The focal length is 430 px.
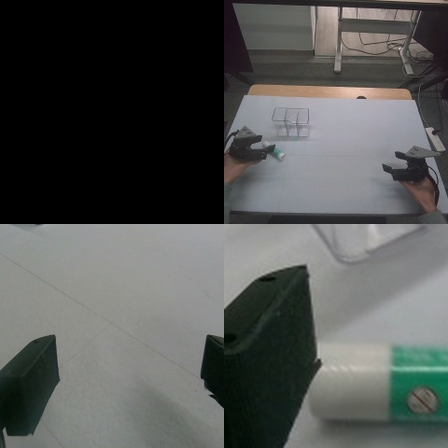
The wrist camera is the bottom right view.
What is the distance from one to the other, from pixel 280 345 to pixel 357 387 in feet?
0.16

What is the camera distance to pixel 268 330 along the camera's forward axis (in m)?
0.09

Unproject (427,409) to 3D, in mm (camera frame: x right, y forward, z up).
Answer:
(29, 135, -23)

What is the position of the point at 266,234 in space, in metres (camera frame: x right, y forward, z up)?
(-0.030, 0.201, 0.045)

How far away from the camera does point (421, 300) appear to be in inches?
6.93

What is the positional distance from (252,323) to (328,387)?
2.27 inches

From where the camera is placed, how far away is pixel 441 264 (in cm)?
18.4

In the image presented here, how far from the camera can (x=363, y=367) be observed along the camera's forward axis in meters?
0.14

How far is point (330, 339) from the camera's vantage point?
0.562 feet

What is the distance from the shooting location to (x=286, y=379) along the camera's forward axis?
0.10 metres

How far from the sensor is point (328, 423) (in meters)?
0.16

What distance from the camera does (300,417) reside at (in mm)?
158

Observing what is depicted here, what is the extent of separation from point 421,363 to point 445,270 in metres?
0.06

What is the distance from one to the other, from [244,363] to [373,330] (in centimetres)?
9.7

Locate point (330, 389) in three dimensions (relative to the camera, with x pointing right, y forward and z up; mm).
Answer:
(-1, 139, -17)

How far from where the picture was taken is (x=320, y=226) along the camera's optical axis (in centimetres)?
20.1
